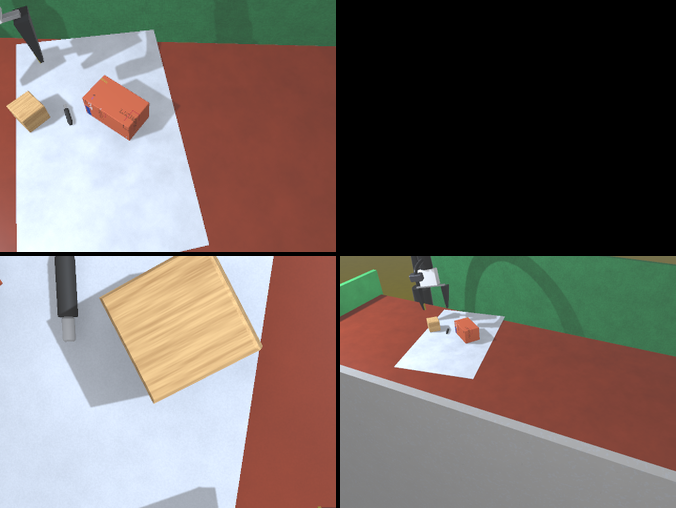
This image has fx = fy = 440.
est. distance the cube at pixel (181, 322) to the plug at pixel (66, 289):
6.8 cm
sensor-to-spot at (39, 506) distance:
21.9 cm
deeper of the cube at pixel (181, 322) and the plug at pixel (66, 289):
The plug
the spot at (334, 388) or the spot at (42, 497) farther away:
The spot at (42, 497)
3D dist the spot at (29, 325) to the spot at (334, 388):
14.0 cm
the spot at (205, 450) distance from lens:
19.8 cm
